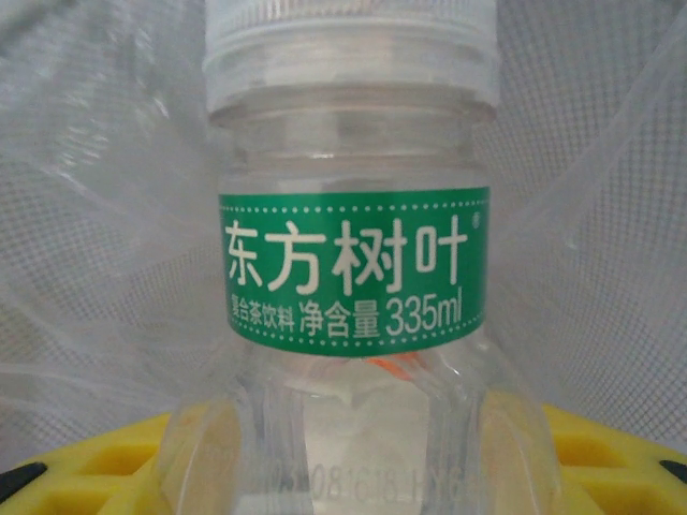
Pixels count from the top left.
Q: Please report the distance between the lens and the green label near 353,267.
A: 6.5 centimeters
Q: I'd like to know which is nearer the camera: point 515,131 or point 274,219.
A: point 274,219
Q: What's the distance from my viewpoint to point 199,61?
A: 12.7 centimeters
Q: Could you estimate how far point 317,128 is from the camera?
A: 6.9 centimeters
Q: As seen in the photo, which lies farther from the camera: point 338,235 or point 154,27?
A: point 154,27
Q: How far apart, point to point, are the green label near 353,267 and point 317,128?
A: 2.4 centimeters
